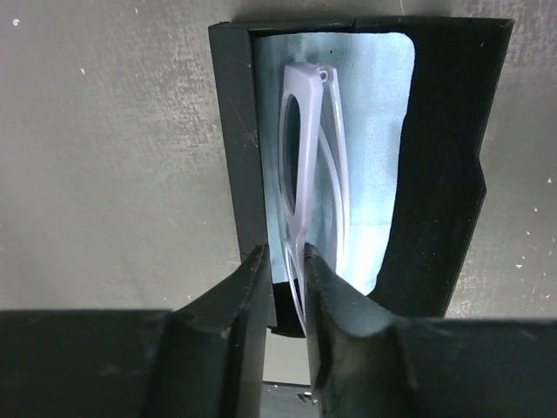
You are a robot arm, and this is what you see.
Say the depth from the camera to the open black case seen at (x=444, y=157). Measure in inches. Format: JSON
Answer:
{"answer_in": 5.8}
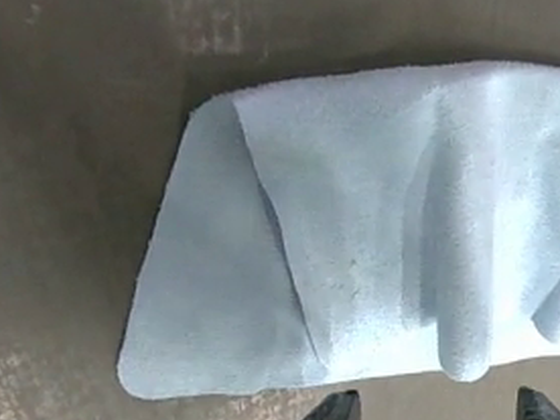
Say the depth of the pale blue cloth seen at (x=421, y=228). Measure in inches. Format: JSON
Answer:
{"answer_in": 5.8}
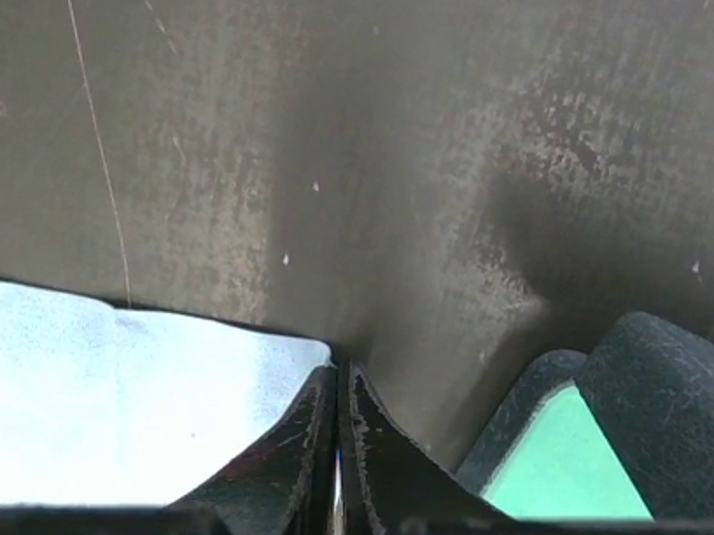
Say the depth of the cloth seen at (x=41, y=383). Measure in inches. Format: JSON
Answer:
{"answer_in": 6.0}
